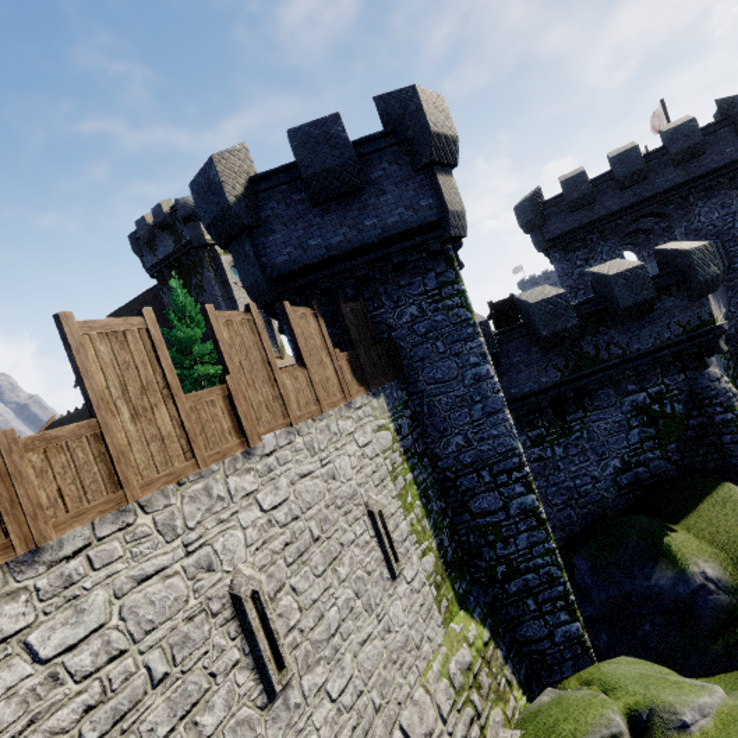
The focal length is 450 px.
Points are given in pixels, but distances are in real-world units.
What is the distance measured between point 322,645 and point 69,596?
385 centimetres

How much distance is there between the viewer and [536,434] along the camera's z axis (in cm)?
1725

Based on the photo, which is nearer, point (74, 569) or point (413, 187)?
point (74, 569)

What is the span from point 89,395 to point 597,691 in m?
12.1

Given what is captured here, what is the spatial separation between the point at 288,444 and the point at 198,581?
2.53 meters

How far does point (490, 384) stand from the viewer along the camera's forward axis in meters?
12.0

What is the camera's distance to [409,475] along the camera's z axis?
1055cm

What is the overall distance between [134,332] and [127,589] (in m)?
2.95

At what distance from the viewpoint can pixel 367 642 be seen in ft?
24.6

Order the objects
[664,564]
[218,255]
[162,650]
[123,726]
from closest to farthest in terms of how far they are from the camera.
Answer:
[123,726] → [162,650] → [664,564] → [218,255]

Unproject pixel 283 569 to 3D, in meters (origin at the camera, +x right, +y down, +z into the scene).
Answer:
(-1.25, 2.94, 6.43)

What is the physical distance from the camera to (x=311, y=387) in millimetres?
8317

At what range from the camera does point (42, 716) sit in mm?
3698

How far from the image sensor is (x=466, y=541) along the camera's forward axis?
11914 millimetres

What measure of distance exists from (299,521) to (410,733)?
14.0 ft

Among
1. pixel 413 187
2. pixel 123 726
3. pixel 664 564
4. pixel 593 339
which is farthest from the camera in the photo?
pixel 593 339

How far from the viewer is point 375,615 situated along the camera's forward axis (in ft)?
25.9

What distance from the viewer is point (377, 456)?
957 cm

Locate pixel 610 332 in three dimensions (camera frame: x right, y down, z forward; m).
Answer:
(9.01, -1.33, 16.85)

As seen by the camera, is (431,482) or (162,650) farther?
(431,482)

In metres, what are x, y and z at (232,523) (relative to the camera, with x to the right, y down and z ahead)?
(-1.84, 2.09, 5.92)

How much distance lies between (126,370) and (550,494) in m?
16.3

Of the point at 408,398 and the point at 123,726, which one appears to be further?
the point at 408,398
